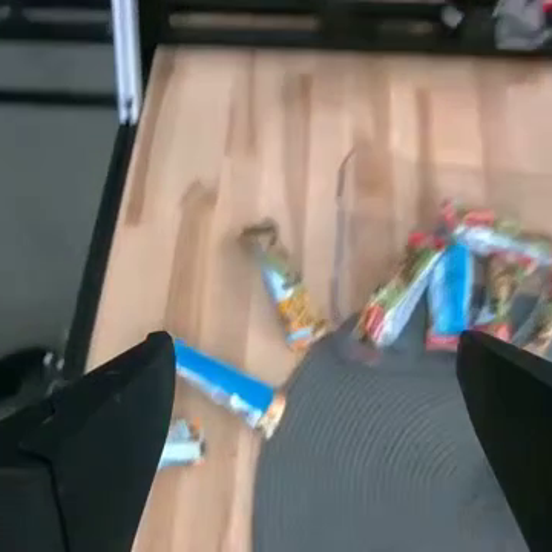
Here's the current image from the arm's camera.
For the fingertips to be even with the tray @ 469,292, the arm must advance 12.3 inches.
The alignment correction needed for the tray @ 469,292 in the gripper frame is 6.1 inches to the right and 4.6 inches down.
